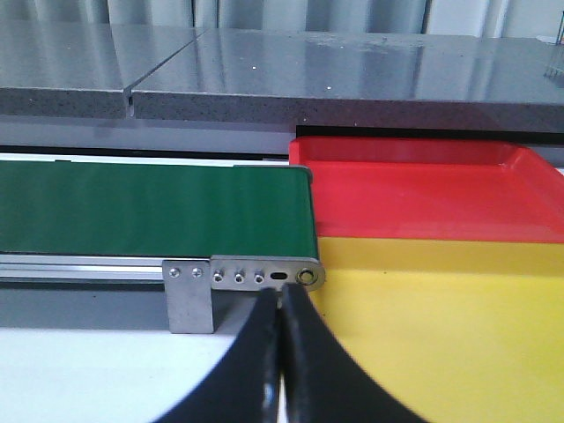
lateral move to align with the yellow tray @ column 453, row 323: Right by 13.2 centimeters
forward distance from the jaw tips along the gripper's axis to the yellow tray: 19.2 centimeters
the yellow tray up/down from approach axis (gripper frame): Down by 14.0 centimeters
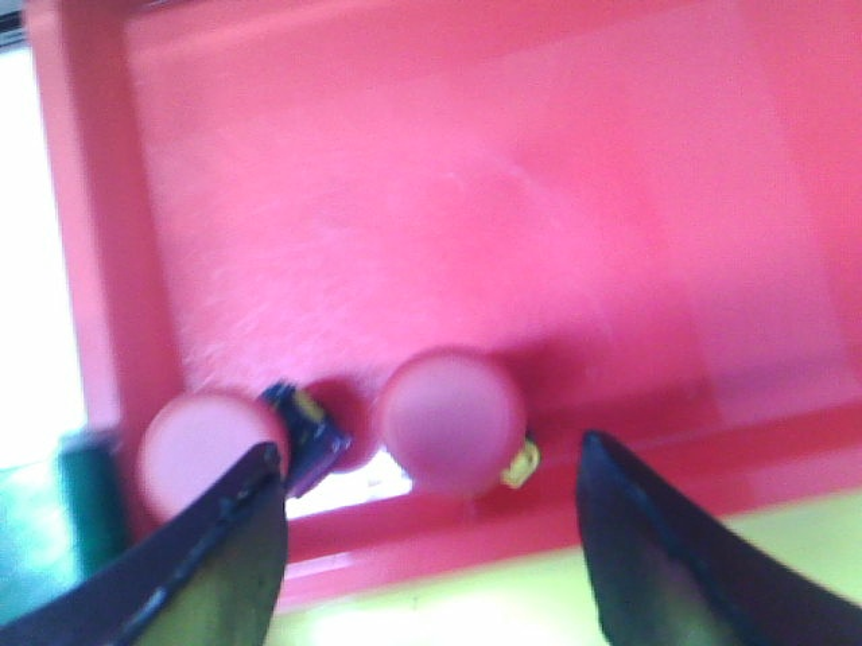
lateral move to align with the red tray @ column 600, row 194: Right by 6.1 centimeters
forward distance from the jaw tips along the gripper's axis to the red tray: 15.2 centimeters
the red tray up/down from approach axis (gripper frame): Up by 2.3 centimeters
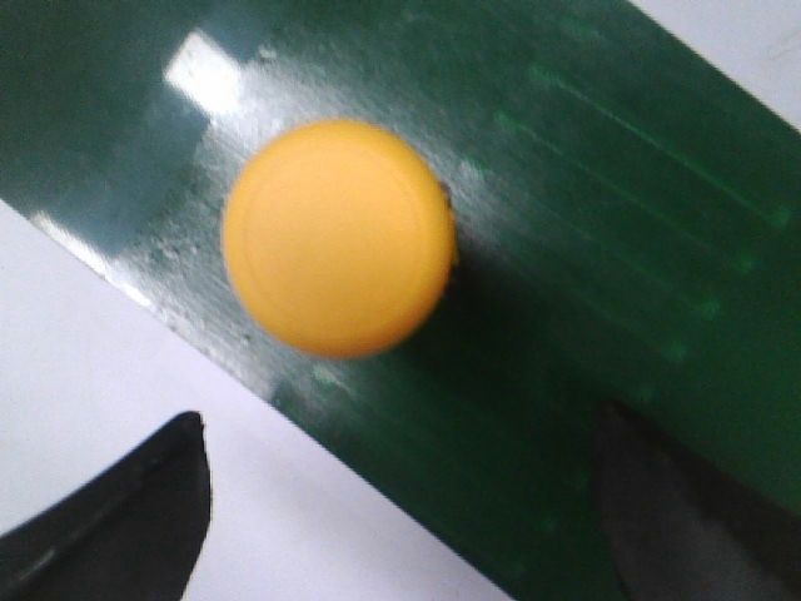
lateral move to align with the yellow button: Left by 1.1 centimeters
the yellow button up/down from approach axis (gripper frame): Up by 4.7 centimeters
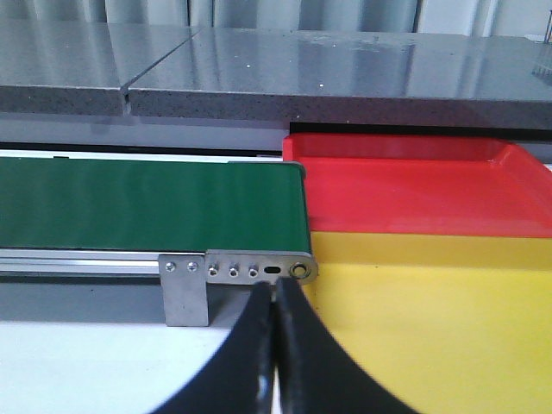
lateral move to align with the red tray @ column 371, row 183: Right by 11.9 centimeters
the yellow tray @ column 443, row 316 up/down from approach axis (gripper frame): Down by 14.0 centimeters
